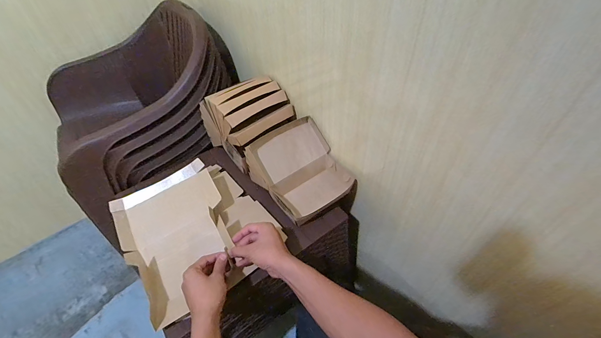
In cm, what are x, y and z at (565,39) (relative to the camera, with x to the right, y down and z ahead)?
(26.7, -13.0, 28.5)

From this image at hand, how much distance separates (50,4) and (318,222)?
1.205 m

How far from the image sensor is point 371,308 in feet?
1.484

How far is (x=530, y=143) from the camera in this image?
0.356m

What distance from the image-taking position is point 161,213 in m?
0.661

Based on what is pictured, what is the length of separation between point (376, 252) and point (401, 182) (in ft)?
1.021

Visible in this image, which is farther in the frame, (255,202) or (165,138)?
(165,138)

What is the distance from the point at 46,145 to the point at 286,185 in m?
1.108

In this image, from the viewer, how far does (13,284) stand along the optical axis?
1.257 metres

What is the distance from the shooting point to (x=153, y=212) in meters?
0.664

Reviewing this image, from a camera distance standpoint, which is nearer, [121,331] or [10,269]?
[121,331]

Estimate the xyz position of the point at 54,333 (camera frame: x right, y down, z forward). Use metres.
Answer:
(-0.971, 0.647, 1.118)

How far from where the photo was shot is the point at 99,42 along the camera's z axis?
3.674 ft

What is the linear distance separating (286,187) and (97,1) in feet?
3.424

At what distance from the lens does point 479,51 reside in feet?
1.146

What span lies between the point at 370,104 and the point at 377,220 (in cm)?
31.7

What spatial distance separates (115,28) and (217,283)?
3.777ft

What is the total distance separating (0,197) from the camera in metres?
1.224

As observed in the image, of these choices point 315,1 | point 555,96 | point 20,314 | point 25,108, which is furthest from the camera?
point 20,314

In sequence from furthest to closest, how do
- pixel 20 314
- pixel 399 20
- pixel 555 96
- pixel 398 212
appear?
1. pixel 20 314
2. pixel 398 212
3. pixel 399 20
4. pixel 555 96

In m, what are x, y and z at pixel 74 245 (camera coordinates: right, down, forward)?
(-1.069, 0.362, 1.342)

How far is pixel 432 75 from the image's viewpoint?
41.6 centimetres

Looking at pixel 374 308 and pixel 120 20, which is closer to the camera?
pixel 374 308
